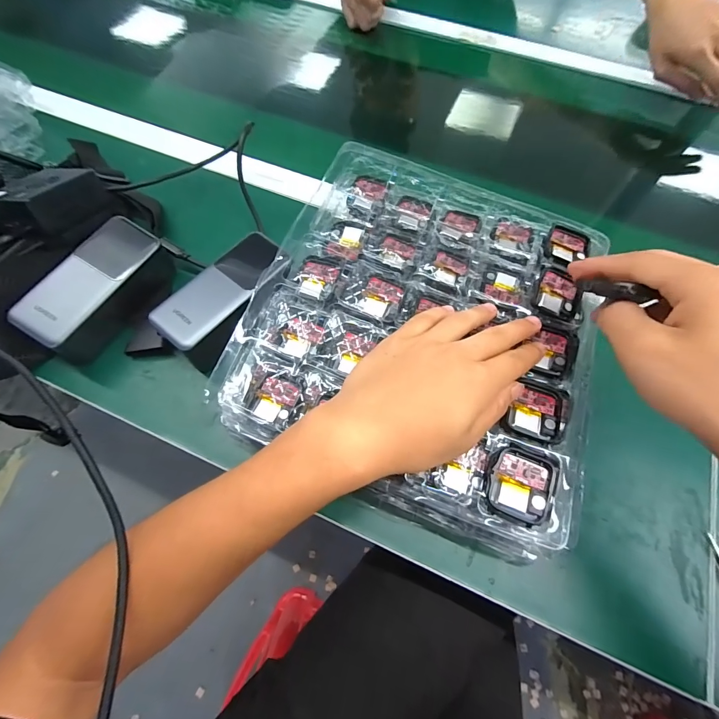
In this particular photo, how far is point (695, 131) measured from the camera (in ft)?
1.920

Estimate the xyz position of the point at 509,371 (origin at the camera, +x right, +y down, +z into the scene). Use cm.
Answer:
(10.1, 0.8, 24.7)

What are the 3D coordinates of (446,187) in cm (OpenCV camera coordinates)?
(8.3, -16.3, 35.0)

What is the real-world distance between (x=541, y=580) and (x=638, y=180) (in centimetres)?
73.5

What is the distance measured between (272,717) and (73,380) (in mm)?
359

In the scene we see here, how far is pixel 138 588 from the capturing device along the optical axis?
21.5 centimetres

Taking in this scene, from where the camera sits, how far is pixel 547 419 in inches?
10.37

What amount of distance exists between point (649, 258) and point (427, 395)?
0.153 m

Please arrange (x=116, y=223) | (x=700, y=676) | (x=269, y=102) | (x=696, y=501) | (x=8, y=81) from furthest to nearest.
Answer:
(x=269, y=102), (x=8, y=81), (x=116, y=223), (x=696, y=501), (x=700, y=676)

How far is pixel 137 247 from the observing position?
362 mm

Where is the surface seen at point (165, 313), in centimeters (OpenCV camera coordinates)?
(-16.4, -3.9, 30.7)

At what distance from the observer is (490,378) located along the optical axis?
235mm

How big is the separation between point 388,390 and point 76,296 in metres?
0.283

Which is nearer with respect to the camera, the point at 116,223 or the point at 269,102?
the point at 116,223

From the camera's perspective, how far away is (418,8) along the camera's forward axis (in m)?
0.874

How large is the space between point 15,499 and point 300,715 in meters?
1.003

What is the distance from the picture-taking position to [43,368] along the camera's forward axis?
0.336 m

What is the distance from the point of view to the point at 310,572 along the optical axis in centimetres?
89.0

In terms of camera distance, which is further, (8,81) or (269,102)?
(269,102)

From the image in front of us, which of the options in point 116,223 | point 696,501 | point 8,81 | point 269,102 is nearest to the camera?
point 696,501

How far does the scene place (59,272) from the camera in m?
0.310

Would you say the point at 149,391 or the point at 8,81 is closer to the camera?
the point at 149,391

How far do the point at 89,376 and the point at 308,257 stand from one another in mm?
230
